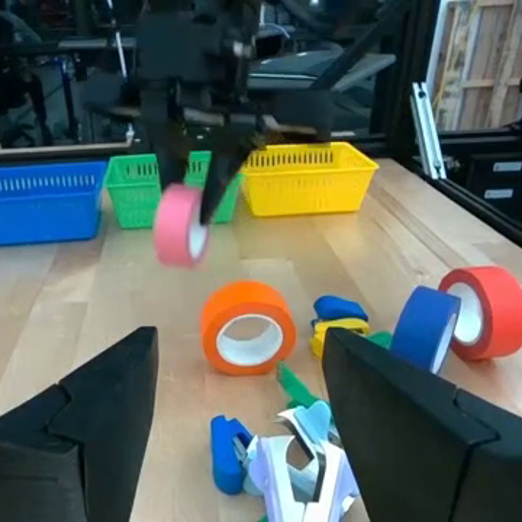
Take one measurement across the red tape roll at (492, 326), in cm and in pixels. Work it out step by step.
Actual span ≈ 6.0 cm
Edges: (478, 267), (496, 358)
Span in the image = √((496 - 478)² + (358 - 267)²) = 93 px
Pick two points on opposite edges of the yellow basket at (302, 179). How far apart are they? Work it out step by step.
Actual span ≈ 14.2 cm
Edges: (244, 182), (371, 175)
Span in the image = √((371 - 244)² + (182 - 175)²) = 127 px
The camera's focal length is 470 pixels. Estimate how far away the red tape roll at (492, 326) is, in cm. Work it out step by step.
Distance = focal length × actual span / span in the image = 470 × 6.0 / 93 = 30.3 cm
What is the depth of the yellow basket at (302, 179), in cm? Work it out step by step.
Distance = focal length × actual span / span in the image = 470 × 14.2 / 127 = 52.6 cm
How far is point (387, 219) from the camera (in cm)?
53.0
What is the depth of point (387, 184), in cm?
63.3
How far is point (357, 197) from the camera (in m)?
0.54
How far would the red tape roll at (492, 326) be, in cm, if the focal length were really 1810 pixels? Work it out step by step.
Distance = focal length × actual span / span in the image = 1810 × 6.0 / 93 = 116.8 cm
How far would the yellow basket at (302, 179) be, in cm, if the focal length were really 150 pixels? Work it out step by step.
Distance = focal length × actual span / span in the image = 150 × 14.2 / 127 = 16.8 cm
